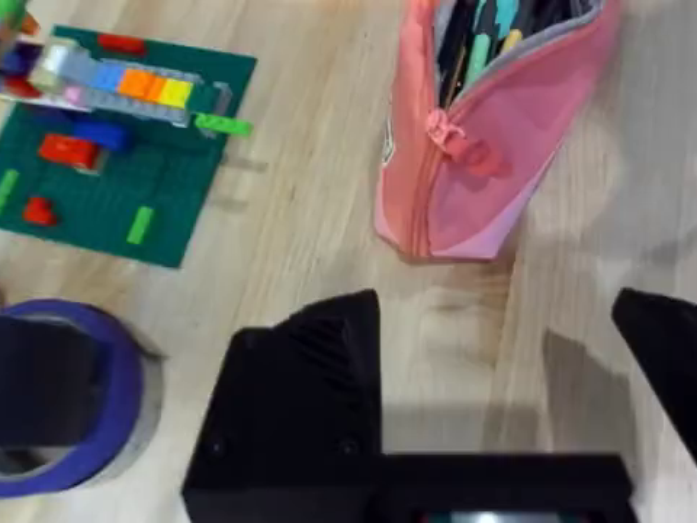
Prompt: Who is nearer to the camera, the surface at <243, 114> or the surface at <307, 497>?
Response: the surface at <307, 497>

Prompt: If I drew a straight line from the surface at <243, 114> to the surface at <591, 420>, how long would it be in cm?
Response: ~29.2 centimeters

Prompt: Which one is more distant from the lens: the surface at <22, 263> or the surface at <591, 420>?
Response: the surface at <22, 263>

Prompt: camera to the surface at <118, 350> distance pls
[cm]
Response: ~27.5 centimeters

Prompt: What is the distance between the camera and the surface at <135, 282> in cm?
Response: ~33.9 centimeters

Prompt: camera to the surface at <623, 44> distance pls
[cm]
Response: ~35.2 centimeters

